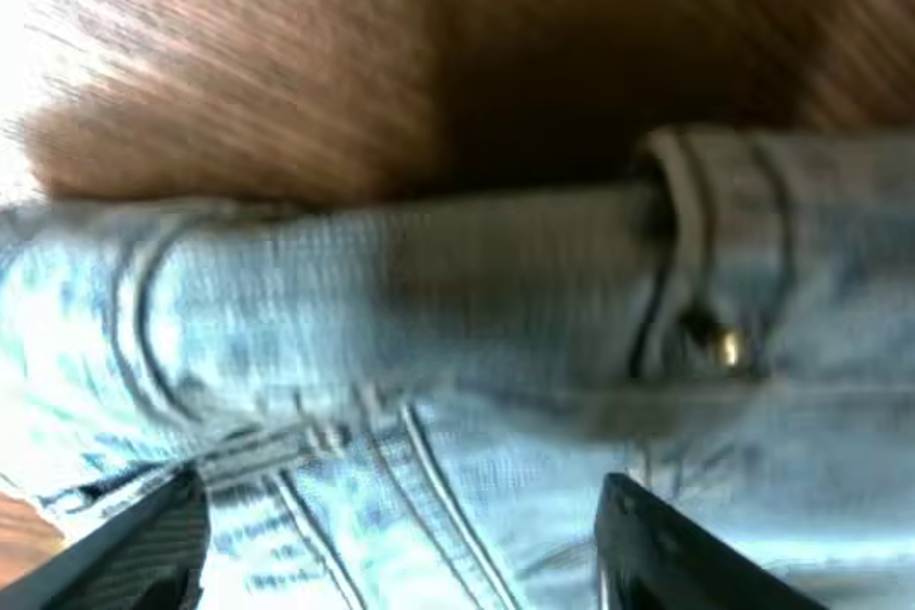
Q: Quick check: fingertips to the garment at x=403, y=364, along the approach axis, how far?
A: 0.006 metres more.
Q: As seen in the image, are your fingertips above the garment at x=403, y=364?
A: No.
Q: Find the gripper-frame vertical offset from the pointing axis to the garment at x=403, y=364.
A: It's 0.024 metres up in the gripper's frame.
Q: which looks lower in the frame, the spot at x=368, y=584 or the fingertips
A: In the frame, the spot at x=368, y=584 appears lower than the fingertips.
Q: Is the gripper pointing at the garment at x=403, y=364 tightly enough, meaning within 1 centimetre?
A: No.
